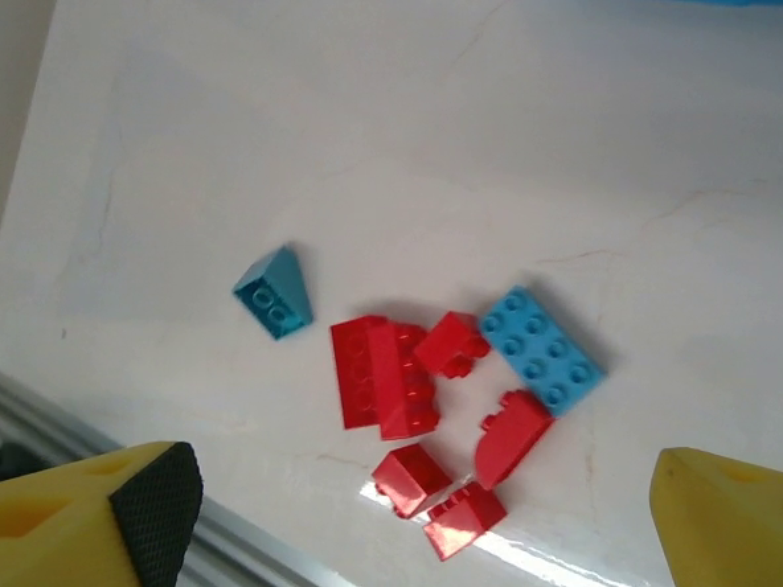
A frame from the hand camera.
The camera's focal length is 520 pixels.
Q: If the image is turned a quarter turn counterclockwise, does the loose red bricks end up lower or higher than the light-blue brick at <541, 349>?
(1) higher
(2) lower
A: 2
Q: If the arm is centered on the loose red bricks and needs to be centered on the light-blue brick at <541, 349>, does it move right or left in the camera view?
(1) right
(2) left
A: 1
